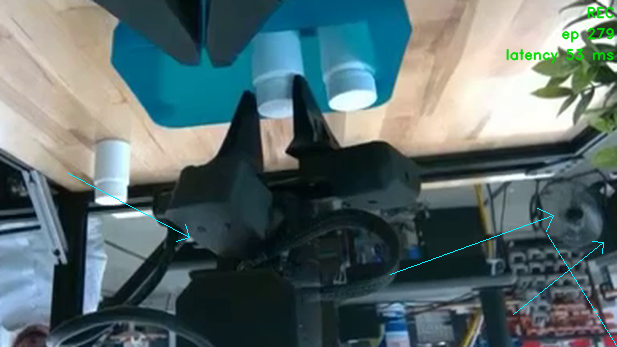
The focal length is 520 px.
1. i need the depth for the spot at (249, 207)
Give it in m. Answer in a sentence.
Seen from the camera, the spot at (249, 207) lies at a depth of 0.299 meters.
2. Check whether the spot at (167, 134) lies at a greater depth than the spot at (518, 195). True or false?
False
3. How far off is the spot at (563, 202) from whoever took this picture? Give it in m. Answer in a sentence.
The camera sees the spot at (563, 202) at a depth of 3.673 meters.
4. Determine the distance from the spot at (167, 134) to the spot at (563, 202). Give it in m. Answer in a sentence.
The Euclidean distance from the spot at (167, 134) to the spot at (563, 202) measures 3.620 meters.
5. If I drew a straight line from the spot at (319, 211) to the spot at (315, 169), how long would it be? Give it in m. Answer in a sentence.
The actual distance between the spot at (319, 211) and the spot at (315, 169) is close to 0.027 meters.
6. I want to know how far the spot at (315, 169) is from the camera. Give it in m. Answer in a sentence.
The photo places the spot at (315, 169) at a depth of 0.333 meters.
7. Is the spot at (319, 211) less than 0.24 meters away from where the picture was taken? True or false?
False
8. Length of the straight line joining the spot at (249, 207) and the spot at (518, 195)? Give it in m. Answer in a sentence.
From the spot at (249, 207) to the spot at (518, 195) it is 3.655 meters.
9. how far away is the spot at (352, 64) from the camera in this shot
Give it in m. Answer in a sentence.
From the viewpoint of this photo, the spot at (352, 64) is 0.382 meters away.
